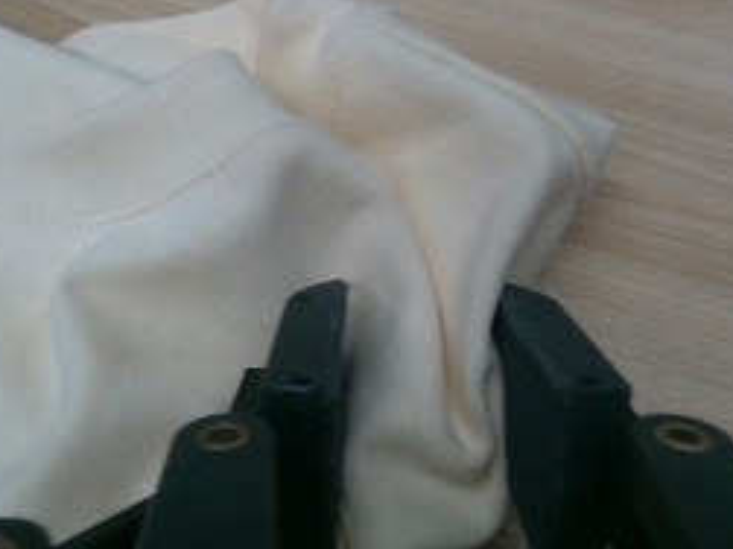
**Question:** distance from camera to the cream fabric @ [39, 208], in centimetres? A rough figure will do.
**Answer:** 11 cm

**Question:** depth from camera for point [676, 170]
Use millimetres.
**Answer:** 130 mm

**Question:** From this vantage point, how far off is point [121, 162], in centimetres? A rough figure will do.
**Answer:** 11 cm

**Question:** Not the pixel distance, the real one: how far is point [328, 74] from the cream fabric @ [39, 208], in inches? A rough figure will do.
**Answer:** 2 in

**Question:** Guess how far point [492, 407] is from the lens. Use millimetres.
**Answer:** 84 mm

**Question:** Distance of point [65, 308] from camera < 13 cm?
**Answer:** Yes

